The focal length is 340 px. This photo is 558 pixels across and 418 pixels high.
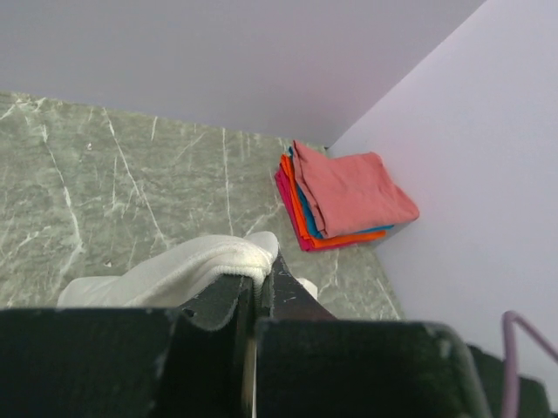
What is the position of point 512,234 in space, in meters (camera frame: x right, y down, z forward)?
(0.451, 0.045, 0.649)

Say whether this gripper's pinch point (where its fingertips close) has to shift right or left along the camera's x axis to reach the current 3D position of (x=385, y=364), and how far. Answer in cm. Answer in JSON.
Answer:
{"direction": "right", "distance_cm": 1.6}

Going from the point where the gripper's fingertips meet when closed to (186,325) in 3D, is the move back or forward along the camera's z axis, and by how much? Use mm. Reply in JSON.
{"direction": "back", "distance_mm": 108}

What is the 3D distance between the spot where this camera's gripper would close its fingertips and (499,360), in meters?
0.214

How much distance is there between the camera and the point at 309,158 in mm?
700

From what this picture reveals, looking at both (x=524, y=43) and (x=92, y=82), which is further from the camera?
(x=524, y=43)

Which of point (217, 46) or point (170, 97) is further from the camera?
point (170, 97)

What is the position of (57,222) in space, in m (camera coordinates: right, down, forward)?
(-0.288, 0.015, 0.443)

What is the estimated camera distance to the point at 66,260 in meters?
0.426

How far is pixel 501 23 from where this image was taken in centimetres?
65.7

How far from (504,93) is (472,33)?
0.485 ft

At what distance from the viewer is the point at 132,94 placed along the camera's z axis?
23.00 inches

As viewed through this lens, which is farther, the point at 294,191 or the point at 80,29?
the point at 294,191

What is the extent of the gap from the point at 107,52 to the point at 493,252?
0.775 m

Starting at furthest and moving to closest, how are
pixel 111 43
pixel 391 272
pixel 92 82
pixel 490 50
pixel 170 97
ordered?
pixel 391 272, pixel 490 50, pixel 170 97, pixel 92 82, pixel 111 43

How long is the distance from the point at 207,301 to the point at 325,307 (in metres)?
0.591

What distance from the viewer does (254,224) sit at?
648 mm

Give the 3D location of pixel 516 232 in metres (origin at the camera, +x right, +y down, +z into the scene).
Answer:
(0.456, 0.042, 0.644)

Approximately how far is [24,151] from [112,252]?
0.185m

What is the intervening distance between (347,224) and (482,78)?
40.7 cm

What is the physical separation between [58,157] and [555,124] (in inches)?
32.34

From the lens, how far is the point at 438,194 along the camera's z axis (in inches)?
29.69

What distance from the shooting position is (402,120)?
2.676 ft

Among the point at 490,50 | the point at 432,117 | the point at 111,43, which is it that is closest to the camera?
the point at 111,43

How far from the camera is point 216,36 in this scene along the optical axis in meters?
0.545

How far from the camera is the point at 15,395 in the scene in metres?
0.030

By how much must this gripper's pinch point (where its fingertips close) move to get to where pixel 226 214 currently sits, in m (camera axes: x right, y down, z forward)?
(-0.088, -0.011, 0.471)
